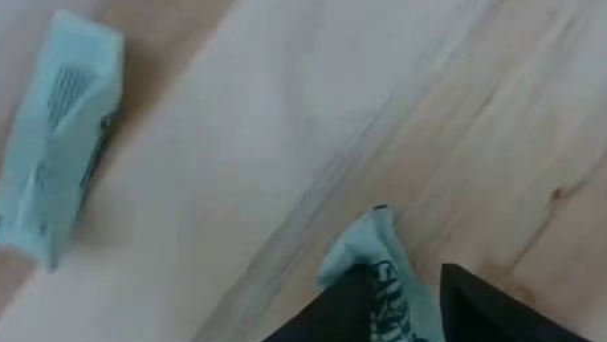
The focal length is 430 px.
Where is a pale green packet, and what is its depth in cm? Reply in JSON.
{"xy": [69, 105], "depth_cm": 10.5}
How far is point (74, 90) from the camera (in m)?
0.105
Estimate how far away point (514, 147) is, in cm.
11.2
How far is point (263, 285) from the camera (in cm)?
11.4
